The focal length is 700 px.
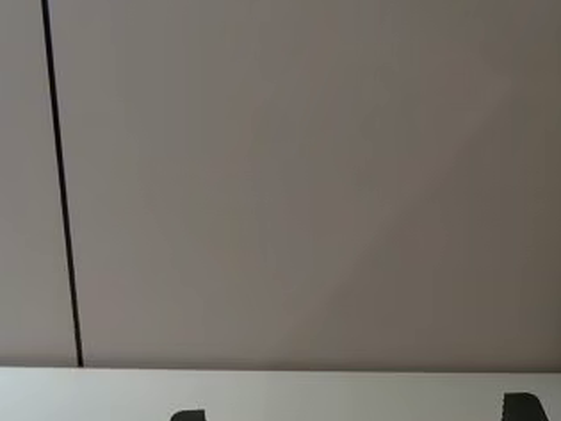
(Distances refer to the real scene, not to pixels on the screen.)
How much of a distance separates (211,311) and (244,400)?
0.082 m

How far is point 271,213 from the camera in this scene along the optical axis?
54.6 cm

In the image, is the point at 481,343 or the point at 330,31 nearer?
the point at 330,31

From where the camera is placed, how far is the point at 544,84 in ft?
1.632

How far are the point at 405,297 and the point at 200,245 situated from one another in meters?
0.170

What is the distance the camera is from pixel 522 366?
1.915 ft

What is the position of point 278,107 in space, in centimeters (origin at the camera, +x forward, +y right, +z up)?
(51.6, 0.0, 7.4)

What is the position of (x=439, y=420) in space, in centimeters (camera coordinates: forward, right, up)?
(50.7, 11.8, -15.6)

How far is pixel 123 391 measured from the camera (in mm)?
546

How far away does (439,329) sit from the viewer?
577mm

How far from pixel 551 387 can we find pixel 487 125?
0.731 ft

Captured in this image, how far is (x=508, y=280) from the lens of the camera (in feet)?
1.826

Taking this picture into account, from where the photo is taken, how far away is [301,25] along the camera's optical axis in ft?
1.621

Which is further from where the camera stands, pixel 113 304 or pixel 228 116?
pixel 113 304

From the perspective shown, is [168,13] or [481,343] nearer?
[168,13]

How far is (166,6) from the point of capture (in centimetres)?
49.4

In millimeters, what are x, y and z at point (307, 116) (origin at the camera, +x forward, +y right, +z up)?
(517, 20, 68)

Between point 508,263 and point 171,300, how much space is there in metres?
0.274

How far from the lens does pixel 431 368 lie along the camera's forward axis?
1.939 ft

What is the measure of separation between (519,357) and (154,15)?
399 millimetres

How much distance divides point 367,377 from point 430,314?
2.88 inches
